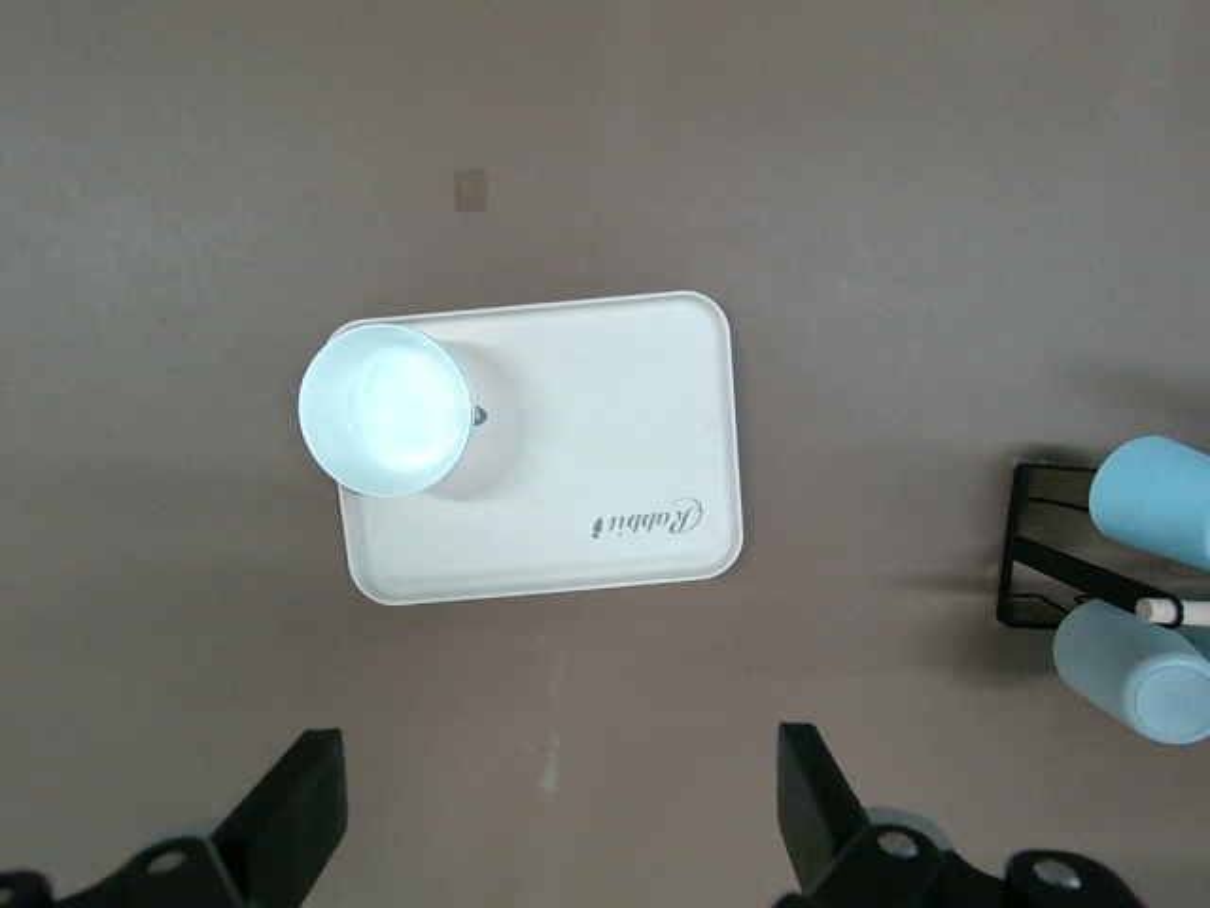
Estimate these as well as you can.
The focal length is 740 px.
Q: Estimate the offset from the camera to the light blue cup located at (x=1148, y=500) in millimeters, expressed along x right, y forward, z up.
A: 331, 447, -23
